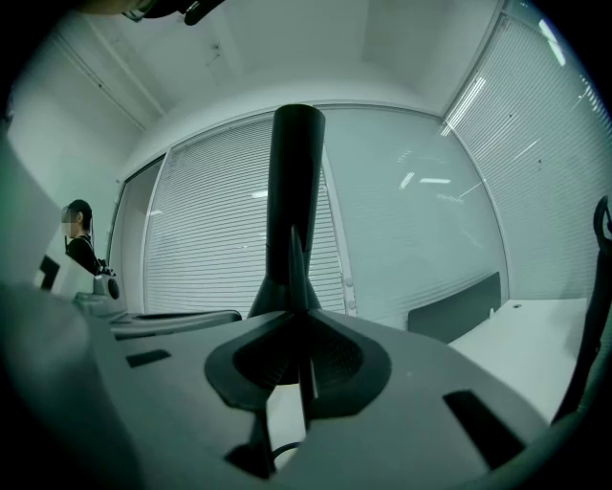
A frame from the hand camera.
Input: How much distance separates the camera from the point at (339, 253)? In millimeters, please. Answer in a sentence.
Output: The point at (339, 253) lies at roughly 586mm from the camera.
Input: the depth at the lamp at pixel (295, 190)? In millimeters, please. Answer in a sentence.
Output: From the lens, the lamp at pixel (295, 190) is about 114mm away.
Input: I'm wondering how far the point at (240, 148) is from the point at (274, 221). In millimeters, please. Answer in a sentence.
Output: The actual distance between the point at (274, 221) and the point at (240, 148) is close to 976mm.
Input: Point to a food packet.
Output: This photo doesn't show any food packet.
